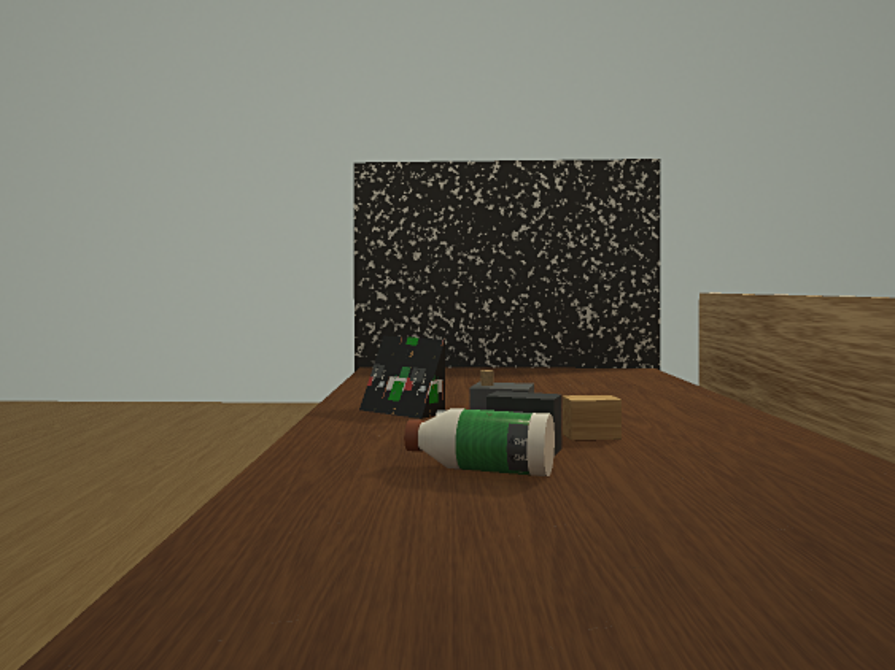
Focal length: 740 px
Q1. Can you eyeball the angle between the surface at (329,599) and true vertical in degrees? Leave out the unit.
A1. 90

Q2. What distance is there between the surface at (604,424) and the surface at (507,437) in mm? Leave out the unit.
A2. 215

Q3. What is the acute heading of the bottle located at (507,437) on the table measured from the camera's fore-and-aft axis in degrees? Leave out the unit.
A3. 73

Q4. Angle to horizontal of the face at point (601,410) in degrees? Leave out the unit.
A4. 90

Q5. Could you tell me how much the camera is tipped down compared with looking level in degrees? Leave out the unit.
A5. 4

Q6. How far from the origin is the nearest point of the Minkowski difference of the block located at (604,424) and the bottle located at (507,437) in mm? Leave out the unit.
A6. 134

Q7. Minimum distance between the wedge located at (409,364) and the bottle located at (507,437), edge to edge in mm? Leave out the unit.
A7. 235

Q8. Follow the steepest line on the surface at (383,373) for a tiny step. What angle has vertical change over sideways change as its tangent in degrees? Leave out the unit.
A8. 63

